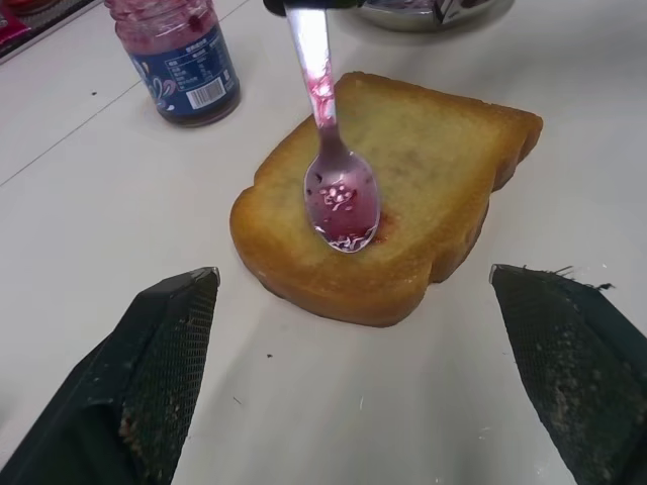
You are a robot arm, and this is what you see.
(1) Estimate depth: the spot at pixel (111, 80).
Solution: 31.7 centimeters
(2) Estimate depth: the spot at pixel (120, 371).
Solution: 6.0 centimeters
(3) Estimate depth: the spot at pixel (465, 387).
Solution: 14.4 centimeters
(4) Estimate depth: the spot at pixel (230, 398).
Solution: 15.4 centimeters
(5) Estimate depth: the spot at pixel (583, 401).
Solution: 6.5 centimeters
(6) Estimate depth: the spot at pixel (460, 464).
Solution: 13.0 centimeters
